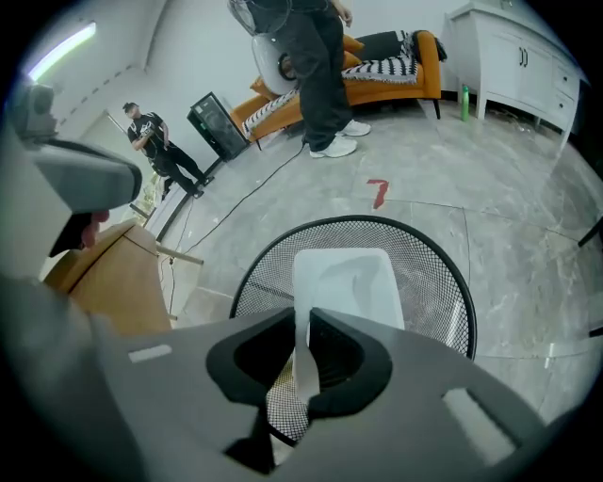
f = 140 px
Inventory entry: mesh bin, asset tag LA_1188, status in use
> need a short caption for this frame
Gripper holding a white object over a mesh basket
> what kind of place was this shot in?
It's an indoor room with a shiny grey tiled floor.
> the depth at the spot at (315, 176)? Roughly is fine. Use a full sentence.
By my estimate, the spot at (315, 176) is 27 in from the camera.
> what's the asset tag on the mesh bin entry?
The asset tag is LA_1188.
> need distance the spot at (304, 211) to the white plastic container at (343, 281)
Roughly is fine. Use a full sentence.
The segment joining the spot at (304, 211) and the white plastic container at (343, 281) has a length of 19 in.
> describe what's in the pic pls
A fisheye view shows a gripper holding a white plastic item over a round black mesh basket, with two people, an orange sofa and a white cabinet in the background.
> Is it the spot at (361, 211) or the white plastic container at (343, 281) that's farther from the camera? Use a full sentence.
Ranking the spot at (361, 211) and the white plastic container at (343, 281) by depth, the farther comes out as the spot at (361, 211).
